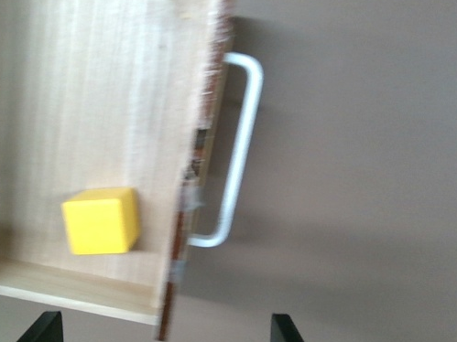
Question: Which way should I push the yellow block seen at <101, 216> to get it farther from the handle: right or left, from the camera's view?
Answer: Left

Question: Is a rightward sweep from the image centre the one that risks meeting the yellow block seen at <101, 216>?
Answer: No

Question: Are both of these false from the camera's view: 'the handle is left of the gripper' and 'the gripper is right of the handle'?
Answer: Yes

